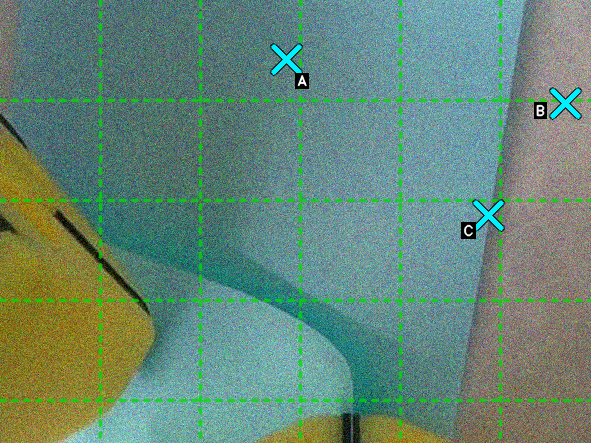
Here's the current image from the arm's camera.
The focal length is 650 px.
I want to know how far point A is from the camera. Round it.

4 inches.

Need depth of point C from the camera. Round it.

4 inches.

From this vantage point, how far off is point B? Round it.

3 inches.

